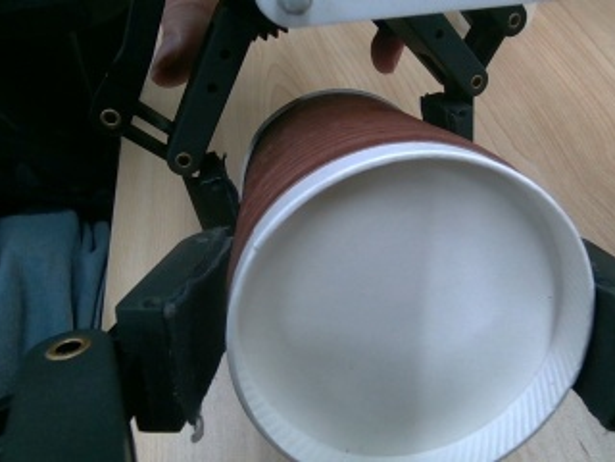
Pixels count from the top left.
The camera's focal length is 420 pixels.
Give an estimate of the distance between the point at 594,237 and the point at 391,210. (Unit: cm) Just the number. Answer: 18.1
quick q: the point at 37,255 farther from cam than the point at 0,228? (Y/N) Answer: N
What distance is the point at 594,237 from the camera at? (Unit: cm) Just the number. Answer: 19.1
Estimate the distance from the camera to the point at 498,362. (Unit: cm) Just the number. Answer: 7.0
